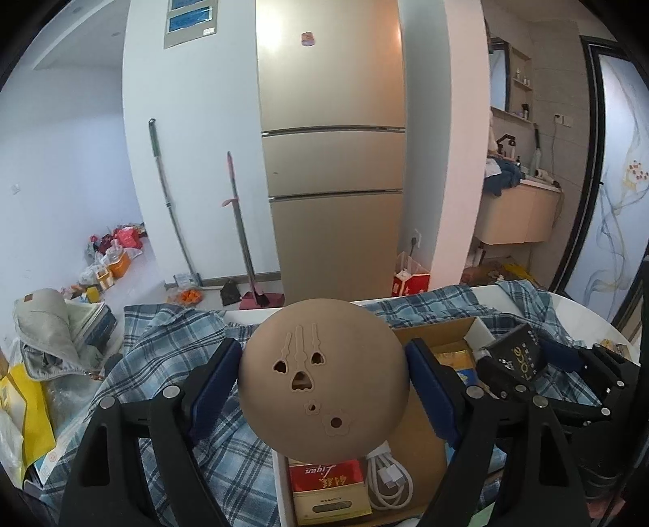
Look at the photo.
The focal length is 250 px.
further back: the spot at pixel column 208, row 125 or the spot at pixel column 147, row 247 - the spot at pixel column 147, row 247
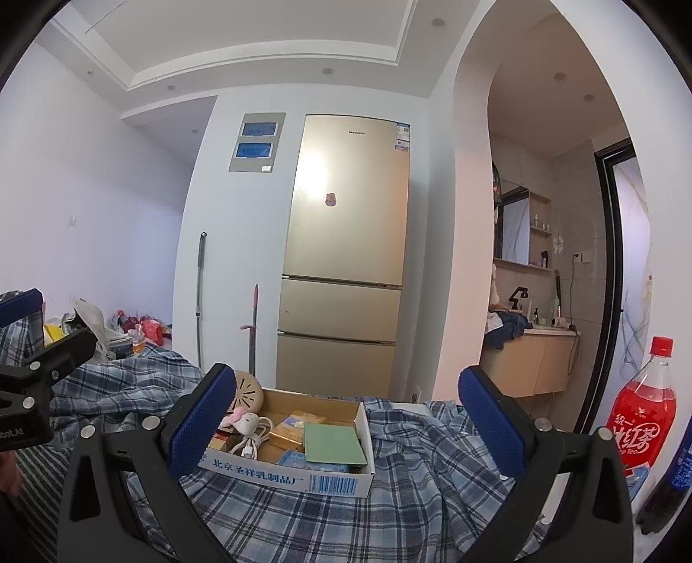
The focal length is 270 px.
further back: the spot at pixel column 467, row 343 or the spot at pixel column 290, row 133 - the spot at pixel column 290, row 133
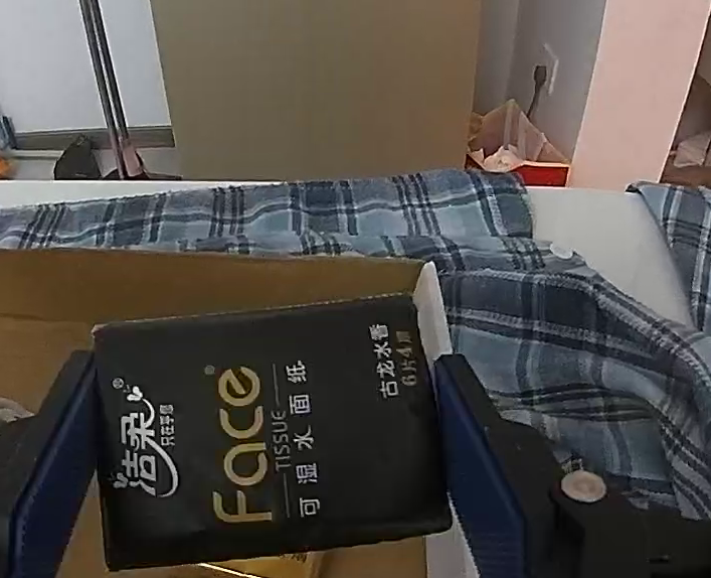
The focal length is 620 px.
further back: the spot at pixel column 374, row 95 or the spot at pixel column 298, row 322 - the spot at pixel column 374, row 95
